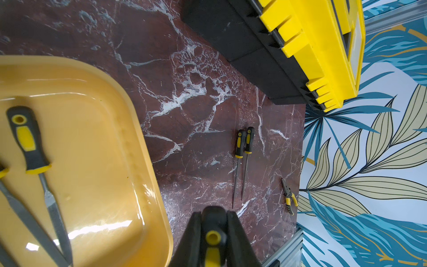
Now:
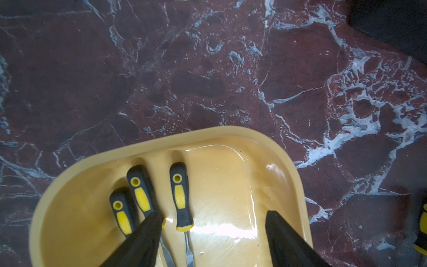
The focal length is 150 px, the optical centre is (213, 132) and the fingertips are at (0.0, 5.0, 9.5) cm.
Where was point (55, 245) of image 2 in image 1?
out of view
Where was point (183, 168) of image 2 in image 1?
[29, 111]
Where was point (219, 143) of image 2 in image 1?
[75, 91]
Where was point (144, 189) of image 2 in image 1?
out of view
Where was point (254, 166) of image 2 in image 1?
[114, 112]
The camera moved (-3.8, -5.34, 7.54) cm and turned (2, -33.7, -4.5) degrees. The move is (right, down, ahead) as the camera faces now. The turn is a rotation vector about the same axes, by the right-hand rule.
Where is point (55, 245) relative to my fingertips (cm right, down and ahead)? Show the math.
In image 1: out of view, so can't triangulate
Depth ~ 9.2 cm
Right of the camera ~ -9.7 cm
Down from the camera ~ 6.5 cm
Offset = (right, down, depth) - fingertips = (-9.7, 6.5, 9.2) - (0.0, 5.0, 9.5) = (-9.7, 1.5, -0.3) cm
Between the fingers? no
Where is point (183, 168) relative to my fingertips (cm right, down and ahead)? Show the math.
In image 1: (29, 111)
Lens distortion: small
Without the rotation = (29, 111) rotated by (-2, 33.7, 4.5) degrees = (168, 116)
Shift in y = 116 - 168 = -52 px
Pixels from centre = 116 - 132 = -16 px
Depth = (focal length * move down - pixels from centre * move ahead) / shift = (150 * (-5.34) - (-16) * 7.54) / (-52) = (-801 - (-120.64)) / (-52) = -680.36 / (-52) = 13.1 cm
Right of the camera = (x - centre x) * depth / focal length = (183 - 213) * 13.1 / 150 = -2.6 cm
Down from the camera = (y - centre y) * depth / focal length = (168 - 132) * 13.1 / 150 = 3.1 cm
Offset = (right, down, depth) - fingertips = (-2.6, 3.1, 13.1) - (0.0, 5.0, 9.5) = (-2.6, -1.9, 3.6) cm
Between the fingers? no
